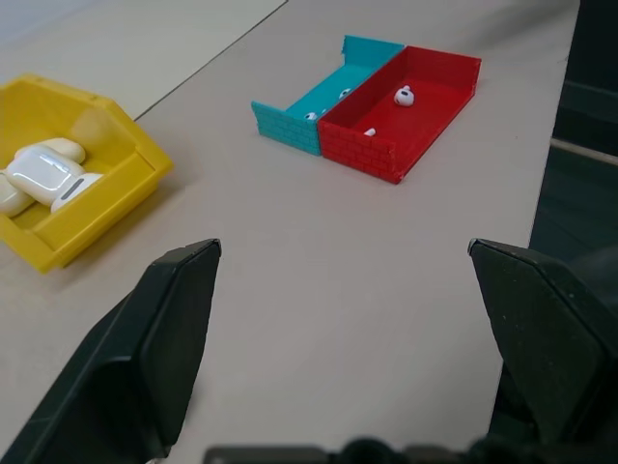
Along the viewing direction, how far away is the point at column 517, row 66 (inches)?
14.1 inches
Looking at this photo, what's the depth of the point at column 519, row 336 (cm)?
7.8 centimetres
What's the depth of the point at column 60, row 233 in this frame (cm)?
24.2 centimetres
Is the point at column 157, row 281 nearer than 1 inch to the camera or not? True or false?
false
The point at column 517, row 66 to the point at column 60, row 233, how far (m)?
0.407 metres
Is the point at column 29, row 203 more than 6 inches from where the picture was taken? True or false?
true
